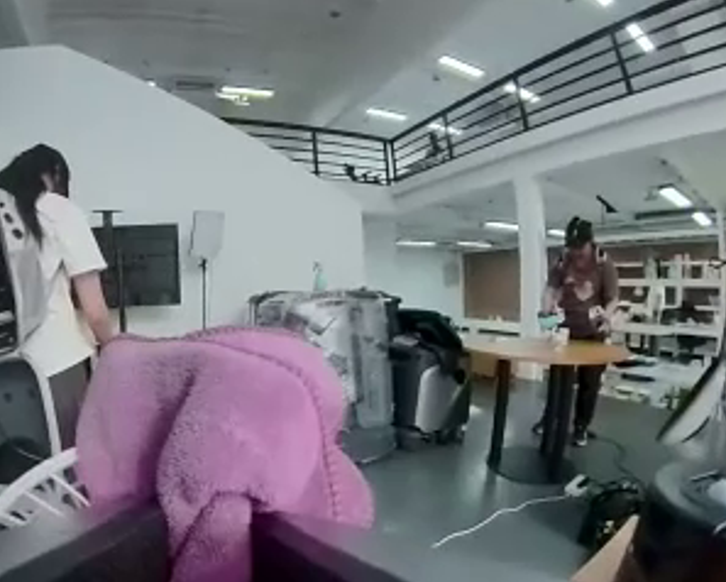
Query: Find the distance between the point at column 314, row 321 and the camera.
Result: 2.10 m.
Query: Work out how far the point at column 301, row 328 is from the point at column 284, row 250.
Result: 1.72 m.
Query: How far off is the point at column 213, row 209 from whoever took this picture?
Result: 3.18 m.
Query: Based on this photo, what's the distance between the point at column 385, row 390 and the point at column 272, row 67?
Result: 7.07 m.
